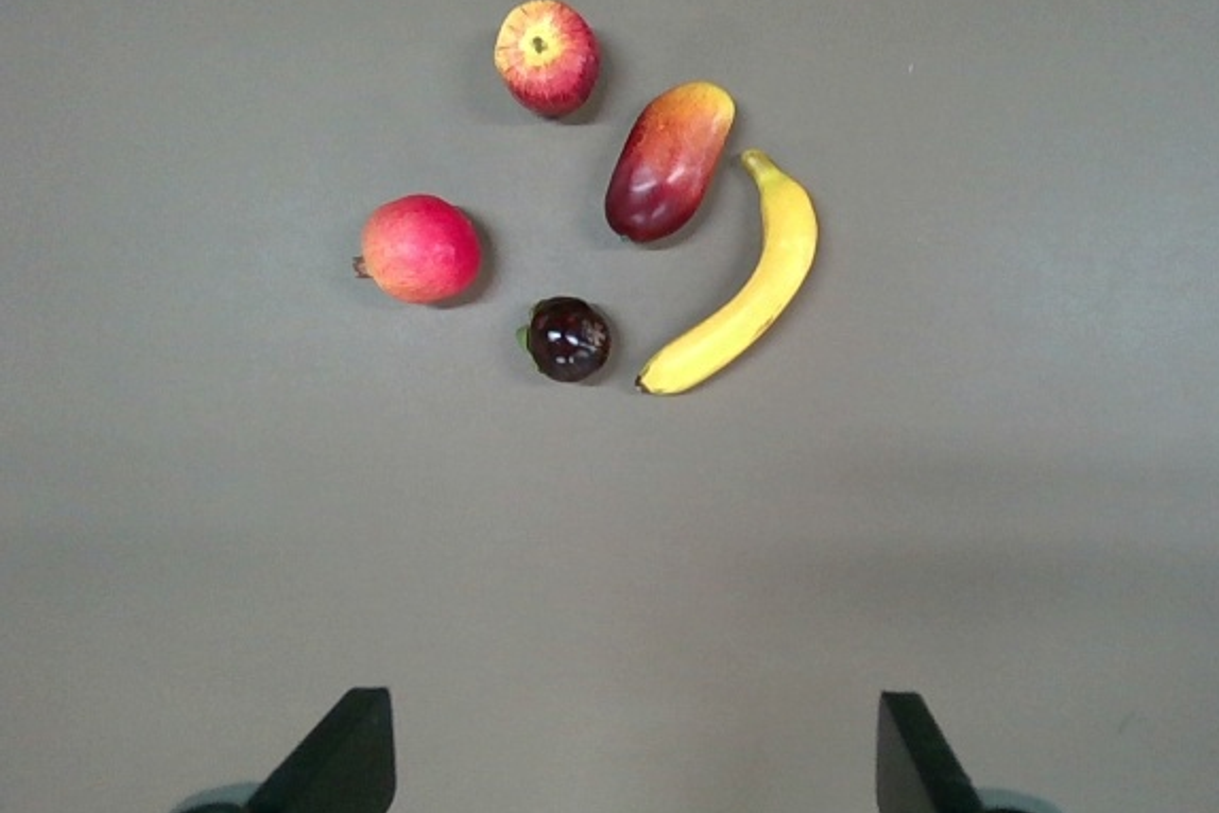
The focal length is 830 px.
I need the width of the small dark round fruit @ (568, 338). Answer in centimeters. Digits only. 6.1
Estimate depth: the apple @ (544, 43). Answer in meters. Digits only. 0.545
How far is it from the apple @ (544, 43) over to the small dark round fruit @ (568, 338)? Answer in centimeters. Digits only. 19.6
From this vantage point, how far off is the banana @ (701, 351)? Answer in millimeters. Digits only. 584
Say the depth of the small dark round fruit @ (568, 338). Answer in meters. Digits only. 0.573
